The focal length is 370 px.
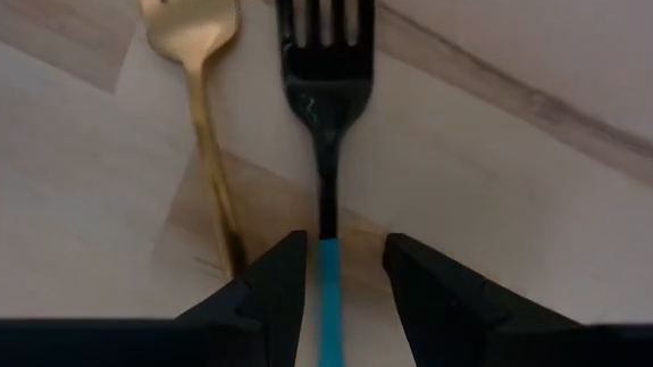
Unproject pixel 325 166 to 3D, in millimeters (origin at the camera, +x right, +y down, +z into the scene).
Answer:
(0, -5, 99)

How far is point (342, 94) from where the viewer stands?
3.74 inches

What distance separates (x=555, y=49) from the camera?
9.5cm

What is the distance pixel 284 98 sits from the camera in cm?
10.0

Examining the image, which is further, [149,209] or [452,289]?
[149,209]

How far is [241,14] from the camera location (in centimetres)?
9.7

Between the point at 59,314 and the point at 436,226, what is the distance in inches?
4.65

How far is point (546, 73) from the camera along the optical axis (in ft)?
0.316

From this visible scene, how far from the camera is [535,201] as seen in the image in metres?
0.101

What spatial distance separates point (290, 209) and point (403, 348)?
54 mm

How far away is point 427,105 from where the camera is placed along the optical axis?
99 millimetres

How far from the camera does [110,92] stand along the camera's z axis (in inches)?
3.97

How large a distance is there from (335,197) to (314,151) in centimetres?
1.4

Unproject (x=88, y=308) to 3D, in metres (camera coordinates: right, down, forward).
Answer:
(-0.074, 0.039, 0.111)

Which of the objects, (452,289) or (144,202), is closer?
(452,289)

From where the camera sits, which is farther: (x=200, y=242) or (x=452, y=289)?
(x=200, y=242)

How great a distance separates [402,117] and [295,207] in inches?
1.51

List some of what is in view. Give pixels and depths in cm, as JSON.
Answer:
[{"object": "dark-headed fork", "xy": [325, 81], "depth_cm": 9.5}, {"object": "gold fork", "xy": [199, 81], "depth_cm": 9.7}]
